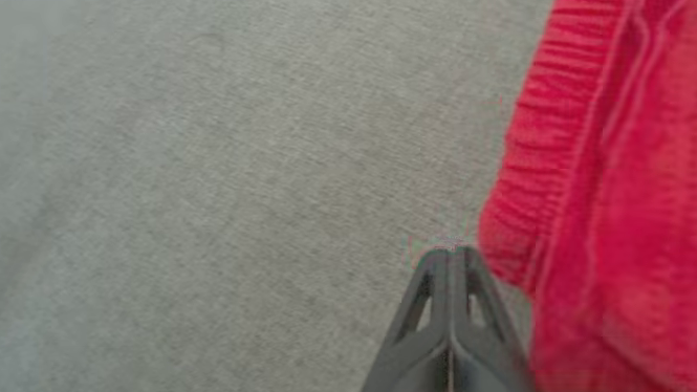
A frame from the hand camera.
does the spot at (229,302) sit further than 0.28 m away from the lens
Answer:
No
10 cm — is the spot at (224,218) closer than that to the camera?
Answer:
No
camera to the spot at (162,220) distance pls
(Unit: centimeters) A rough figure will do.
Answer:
Roughly 19 cm.
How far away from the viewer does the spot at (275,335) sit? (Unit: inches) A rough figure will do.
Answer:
About 6 in from the camera.
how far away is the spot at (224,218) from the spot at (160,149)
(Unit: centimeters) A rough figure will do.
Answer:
About 5 cm.
